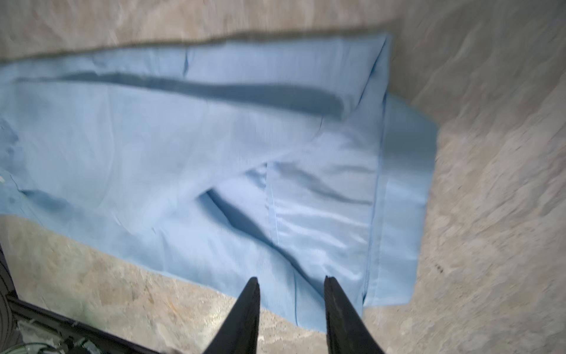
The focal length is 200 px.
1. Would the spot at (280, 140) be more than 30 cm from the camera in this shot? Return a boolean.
False
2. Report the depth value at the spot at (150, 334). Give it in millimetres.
About 332 mm
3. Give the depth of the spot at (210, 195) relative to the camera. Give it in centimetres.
About 21.1 cm
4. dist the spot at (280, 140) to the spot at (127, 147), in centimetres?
About 16.7 cm
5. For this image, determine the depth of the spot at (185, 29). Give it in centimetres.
About 20.5 cm
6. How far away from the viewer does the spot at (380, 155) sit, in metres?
About 0.149 m
